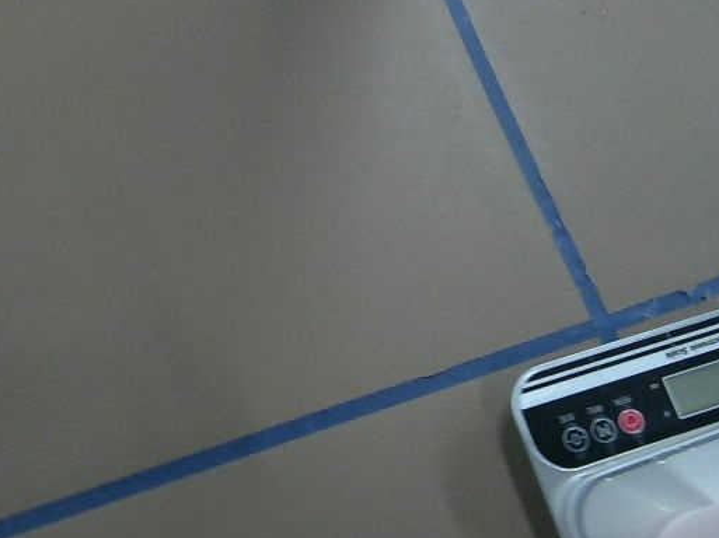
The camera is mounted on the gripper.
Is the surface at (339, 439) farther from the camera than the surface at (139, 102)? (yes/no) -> No
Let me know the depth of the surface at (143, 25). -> 406 millimetres
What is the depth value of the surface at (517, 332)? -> 346 millimetres
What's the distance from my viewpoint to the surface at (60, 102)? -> 392 millimetres
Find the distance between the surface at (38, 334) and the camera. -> 351 millimetres
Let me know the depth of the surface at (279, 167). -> 378 millimetres
